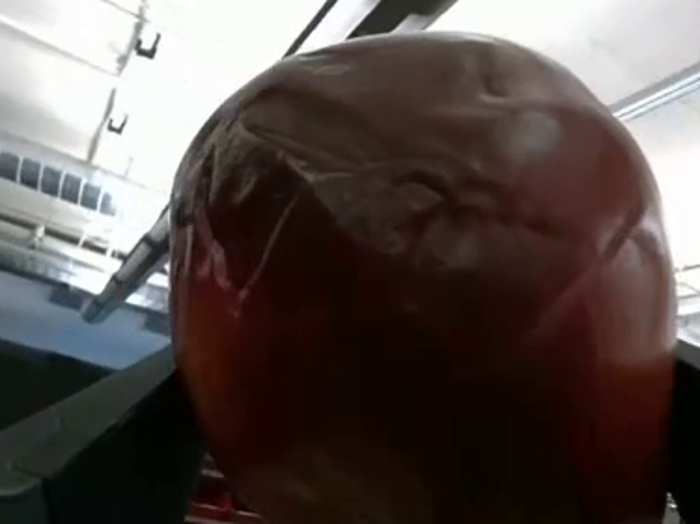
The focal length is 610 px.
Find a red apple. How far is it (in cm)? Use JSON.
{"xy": [422, 280], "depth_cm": 7.1}
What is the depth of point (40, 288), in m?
4.834
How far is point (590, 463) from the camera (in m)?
0.074
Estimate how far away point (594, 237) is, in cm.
7.3
